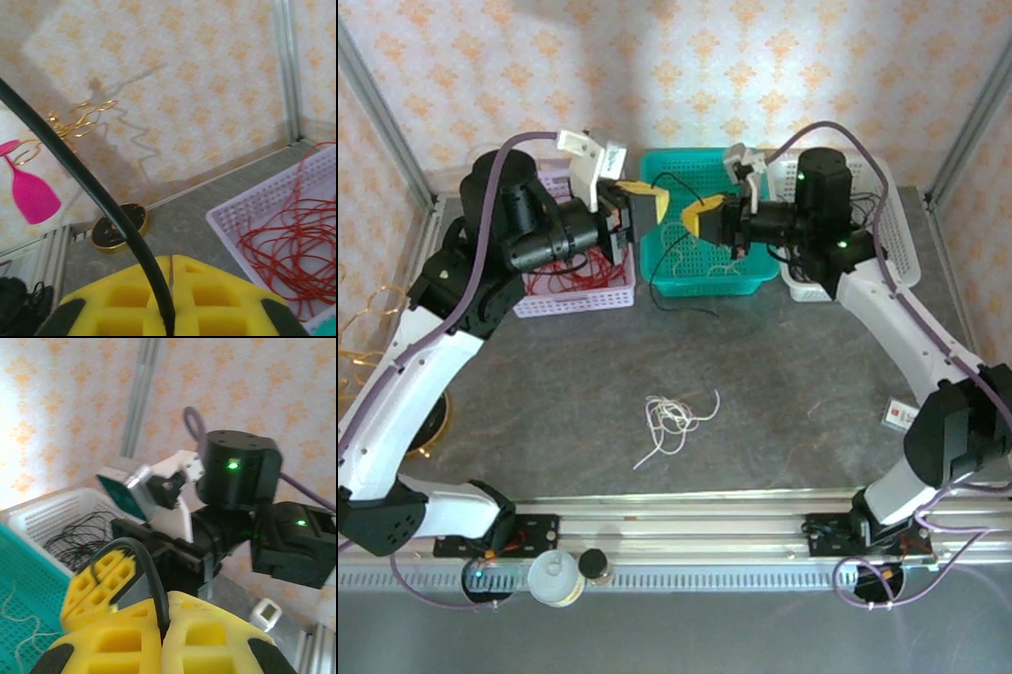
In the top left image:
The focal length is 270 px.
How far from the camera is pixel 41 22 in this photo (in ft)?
1.876

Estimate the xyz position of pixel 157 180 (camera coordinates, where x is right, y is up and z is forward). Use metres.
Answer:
(-0.032, -0.036, 0.804)

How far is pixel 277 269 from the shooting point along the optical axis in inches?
18.22

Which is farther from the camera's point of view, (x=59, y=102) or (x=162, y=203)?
(x=162, y=203)

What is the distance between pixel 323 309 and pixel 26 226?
746mm

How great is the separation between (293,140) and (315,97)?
15.5 centimetres

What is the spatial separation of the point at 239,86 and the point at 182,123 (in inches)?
7.12

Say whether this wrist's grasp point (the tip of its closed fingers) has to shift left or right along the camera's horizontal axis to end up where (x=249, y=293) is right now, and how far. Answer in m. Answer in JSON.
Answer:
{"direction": "right", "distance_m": 0.018}

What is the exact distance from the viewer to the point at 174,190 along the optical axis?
2.727ft

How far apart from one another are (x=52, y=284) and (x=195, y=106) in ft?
1.812

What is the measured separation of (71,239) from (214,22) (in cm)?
67.5

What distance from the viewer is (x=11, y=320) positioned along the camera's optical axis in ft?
1.516

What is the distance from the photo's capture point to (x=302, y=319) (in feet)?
1.288

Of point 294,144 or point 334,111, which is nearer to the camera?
point 334,111

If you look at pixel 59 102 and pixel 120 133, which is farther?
pixel 120 133

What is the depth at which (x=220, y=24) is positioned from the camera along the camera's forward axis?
0.640 metres

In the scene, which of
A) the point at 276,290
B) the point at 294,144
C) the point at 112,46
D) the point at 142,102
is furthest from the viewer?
the point at 294,144

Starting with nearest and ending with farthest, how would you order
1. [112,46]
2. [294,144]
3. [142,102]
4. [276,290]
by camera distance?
[276,290] < [112,46] < [142,102] < [294,144]

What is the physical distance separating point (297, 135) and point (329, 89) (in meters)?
0.193

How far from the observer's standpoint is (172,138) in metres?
0.755

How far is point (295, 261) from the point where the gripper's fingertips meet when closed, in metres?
0.436

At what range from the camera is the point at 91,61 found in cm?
62.5

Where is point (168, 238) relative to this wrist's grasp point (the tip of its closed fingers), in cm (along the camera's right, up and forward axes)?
(0.1, -12.6, 52.7)

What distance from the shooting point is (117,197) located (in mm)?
805

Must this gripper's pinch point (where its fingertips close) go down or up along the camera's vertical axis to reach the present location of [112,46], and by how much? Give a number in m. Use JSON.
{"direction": "up", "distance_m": 0.311}

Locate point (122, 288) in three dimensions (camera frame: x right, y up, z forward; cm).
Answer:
(-1.2, -3.1, 7.1)

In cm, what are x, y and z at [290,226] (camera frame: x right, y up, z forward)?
(23.6, -11.2, 52.0)
